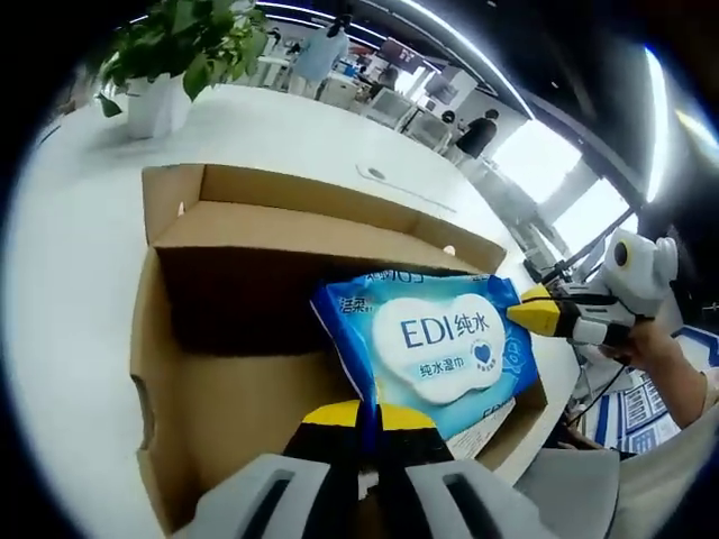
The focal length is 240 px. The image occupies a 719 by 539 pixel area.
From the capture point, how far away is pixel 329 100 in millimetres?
2062

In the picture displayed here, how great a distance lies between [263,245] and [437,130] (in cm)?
332.8

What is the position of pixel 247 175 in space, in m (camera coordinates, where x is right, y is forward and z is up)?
(-0.127, 0.200, 0.122)

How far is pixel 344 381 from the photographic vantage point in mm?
186

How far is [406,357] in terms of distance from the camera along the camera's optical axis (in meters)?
0.127

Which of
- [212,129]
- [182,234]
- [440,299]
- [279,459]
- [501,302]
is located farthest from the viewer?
[212,129]

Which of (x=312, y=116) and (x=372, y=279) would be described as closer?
(x=372, y=279)

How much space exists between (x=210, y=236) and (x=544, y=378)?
56.0 centimetres

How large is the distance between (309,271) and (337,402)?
107mm

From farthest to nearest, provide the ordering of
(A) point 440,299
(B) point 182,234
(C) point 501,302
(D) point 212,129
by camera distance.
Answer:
(D) point 212,129
(C) point 501,302
(A) point 440,299
(B) point 182,234

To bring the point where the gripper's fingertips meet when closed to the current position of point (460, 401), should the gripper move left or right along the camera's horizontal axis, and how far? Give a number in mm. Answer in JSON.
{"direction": "right", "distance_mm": 59}

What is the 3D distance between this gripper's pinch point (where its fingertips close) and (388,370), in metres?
0.016

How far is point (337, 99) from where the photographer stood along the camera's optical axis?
6.777ft

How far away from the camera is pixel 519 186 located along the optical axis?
341.3 cm

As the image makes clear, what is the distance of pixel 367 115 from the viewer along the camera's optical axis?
6.449ft

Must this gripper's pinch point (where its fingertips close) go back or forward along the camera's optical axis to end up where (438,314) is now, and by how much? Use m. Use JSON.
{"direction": "forward", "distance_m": 0.025}

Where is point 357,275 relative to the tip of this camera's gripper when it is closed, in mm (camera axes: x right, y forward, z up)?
(-6, 27, 62)

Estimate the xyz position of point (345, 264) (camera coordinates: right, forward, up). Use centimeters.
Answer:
(-1.5, 13.9, 1.7)

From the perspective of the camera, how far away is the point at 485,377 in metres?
0.142

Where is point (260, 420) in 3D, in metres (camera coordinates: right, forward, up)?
(-0.077, 0.135, -0.089)

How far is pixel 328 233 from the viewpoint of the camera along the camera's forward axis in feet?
0.601

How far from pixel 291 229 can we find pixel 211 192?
0.122m

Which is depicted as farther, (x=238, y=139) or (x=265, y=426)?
(x=238, y=139)

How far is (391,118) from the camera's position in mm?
2057

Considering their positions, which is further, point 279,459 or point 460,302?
point 460,302

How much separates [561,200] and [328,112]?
4.383 metres
